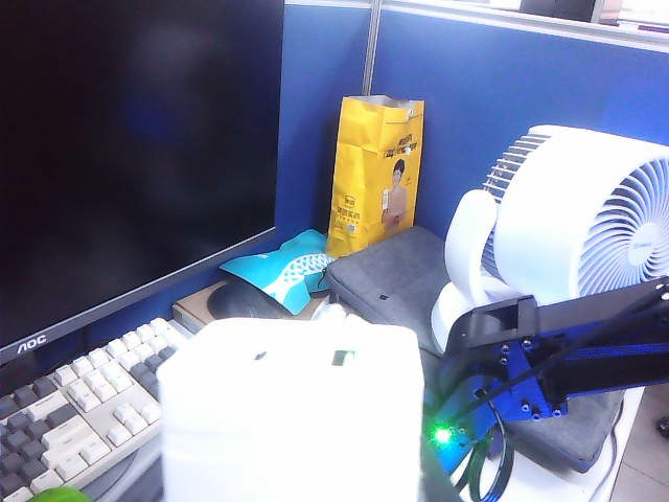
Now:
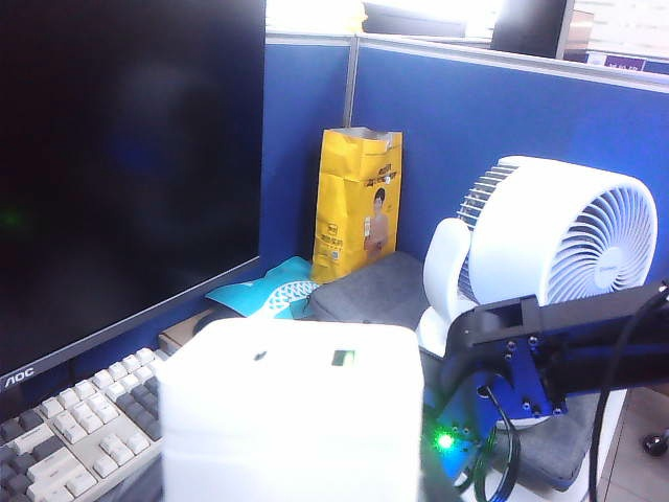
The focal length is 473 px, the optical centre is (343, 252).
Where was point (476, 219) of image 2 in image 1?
[503, 191]
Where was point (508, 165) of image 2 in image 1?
[540, 134]
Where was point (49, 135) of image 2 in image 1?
[57, 93]
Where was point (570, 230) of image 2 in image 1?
[605, 203]
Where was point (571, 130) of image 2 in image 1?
[605, 99]
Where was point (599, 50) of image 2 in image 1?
[630, 20]
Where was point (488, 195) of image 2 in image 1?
[518, 165]
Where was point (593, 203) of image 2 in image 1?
[631, 175]
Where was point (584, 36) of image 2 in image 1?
[618, 4]
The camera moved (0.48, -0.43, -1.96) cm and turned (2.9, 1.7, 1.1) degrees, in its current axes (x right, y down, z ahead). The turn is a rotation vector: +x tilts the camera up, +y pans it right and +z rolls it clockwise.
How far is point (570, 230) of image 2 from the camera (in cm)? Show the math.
In image 1: (605, 203)
Lens distortion: small
Without the rotation = (605, 203) rotated by (-2.9, -1.7, -1.1) degrees = (585, 223)
Shift in x = 585 - 570 = 15 px
Pixels from centre = 585 - 343 = 242 px
Depth = (focal length * move right - pixels from centre * move ahead) / shift = (473 * 0.48 - 242 * (-1.96)) / 15 = (227.04 - (-474.32)) / 15 = 701.36 / 15 = 46.8 cm
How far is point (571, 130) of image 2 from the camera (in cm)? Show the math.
In image 1: (605, 99)
Lens distortion: small
Without the rotation = (605, 99) rotated by (-2.9, -1.7, -1.1) degrees = (581, 122)
Shift in x = 581 - 571 = 10 px
Pixels from centre = 581 - 343 = 238 px
Depth = (focal length * move right - pixels from centre * move ahead) / shift = (473 * 0.48 - 238 * (-1.96)) / 10 = (227.04 - (-466.48)) / 10 = 693.52 / 10 = 69.4 cm
